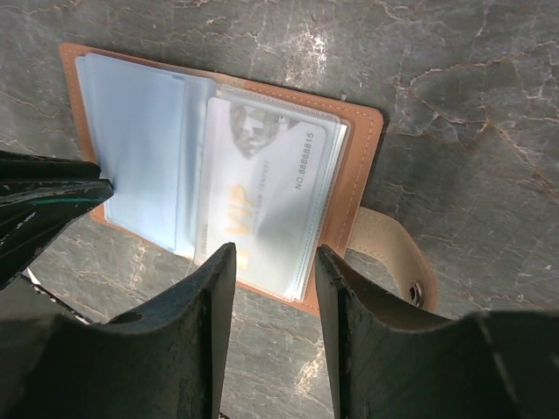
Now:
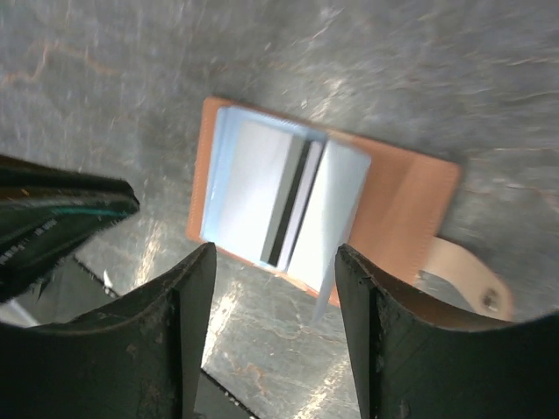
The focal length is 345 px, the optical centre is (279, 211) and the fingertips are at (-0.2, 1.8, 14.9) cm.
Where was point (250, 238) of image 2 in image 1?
[162, 222]
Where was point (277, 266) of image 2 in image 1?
[190, 248]
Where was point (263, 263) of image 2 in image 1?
[178, 247]
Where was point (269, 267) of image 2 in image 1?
[183, 251]
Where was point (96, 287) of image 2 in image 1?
[26, 285]
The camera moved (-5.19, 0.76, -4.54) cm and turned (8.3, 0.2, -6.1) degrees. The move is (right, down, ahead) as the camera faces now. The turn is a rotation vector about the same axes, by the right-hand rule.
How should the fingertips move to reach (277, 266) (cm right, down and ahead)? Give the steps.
Same point in image 1: (190, 248)
Lens distortion: small
Corrected for the turn = (190, 248) rotated by (-8.3, -0.2, 6.1) degrees = (180, 290)
Parallax in x = 180 - 277 = -97 px
Pixels from centre = 180 - 279 = -99 px
Depth = (focal length * move right - pixels from centre * move ahead) / parallax = (345 * (-5.19) - (-99) * (-4.54)) / (-97) = (-1790.55 - 449.46) / (-97) = -2240.01 / (-97) = 23.1 cm
Right of the camera = (x - centre x) * depth / focal length = (277 - 279) * 23.1 / 345 = -0.1 cm
Down from the camera = (y - centre y) * depth / focal length = (266 - 211) * 23.1 / 345 = 3.7 cm
Offset = (right, down, depth) - fingertips = (-0.1, 3.7, 23.1) - (-0.2, 1.8, 14.9) = (0.1, 1.9, 8.2) cm
Between the fingers? no
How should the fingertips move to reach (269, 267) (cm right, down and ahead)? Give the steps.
Same point in image 1: (183, 251)
Lens distortion: small
Corrected for the turn = (183, 251) rotated by (-8.3, -0.2, 6.1) degrees = (173, 292)
Parallax in x = 173 - 269 = -96 px
Pixels from centre = 173 - 279 = -106 px
Depth = (focal length * move right - pixels from centre * move ahead) / parallax = (345 * (-5.19) - (-106) * (-4.54)) / (-96) = (-1790.55 - 481.24) / (-96) = -2271.79 / (-96) = 23.7 cm
Right of the camera = (x - centre x) * depth / focal length = (269 - 279) * 23.7 / 345 = -0.7 cm
Down from the camera = (y - centre y) * depth / focal length = (267 - 211) * 23.7 / 345 = 3.8 cm
Offset = (right, down, depth) - fingertips = (-0.7, 3.8, 23.7) - (-0.2, 1.8, 14.9) = (-0.5, 2.0, 8.8) cm
Between the fingers? no
